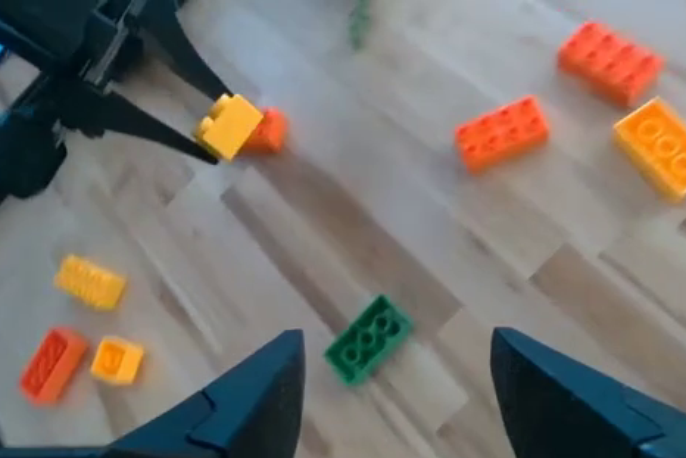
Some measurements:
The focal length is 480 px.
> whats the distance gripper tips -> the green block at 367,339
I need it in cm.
24.4 cm.
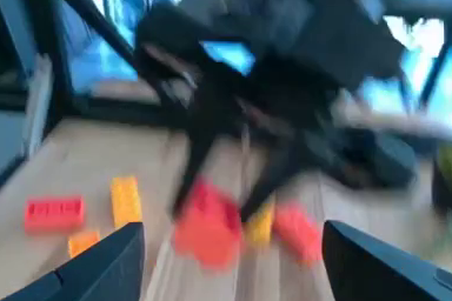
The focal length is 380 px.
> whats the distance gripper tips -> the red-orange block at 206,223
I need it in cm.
11.4 cm.
